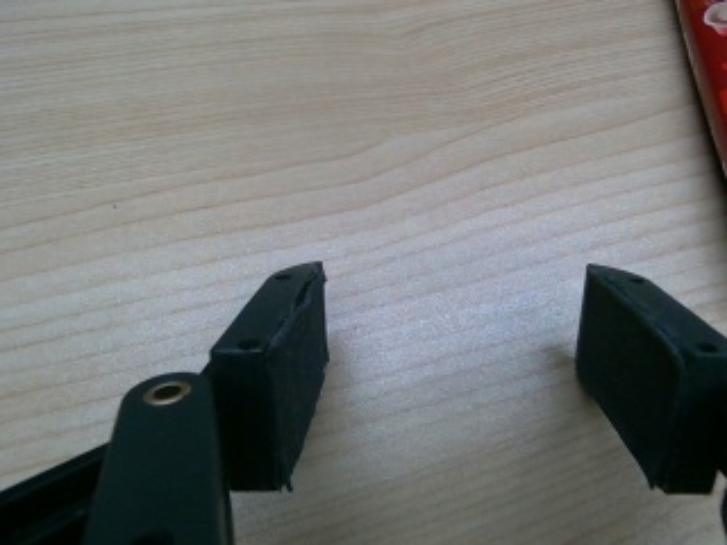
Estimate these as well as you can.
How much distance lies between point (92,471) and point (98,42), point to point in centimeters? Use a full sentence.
Point (98,42) lies at a distance from point (92,471) of about 15.9 cm.
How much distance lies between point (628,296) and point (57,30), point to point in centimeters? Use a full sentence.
Point (57,30) lies at a distance from point (628,296) of about 19.9 cm.
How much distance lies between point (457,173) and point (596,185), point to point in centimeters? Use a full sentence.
Point (596,185) lies at a distance from point (457,173) of about 3.8 cm.
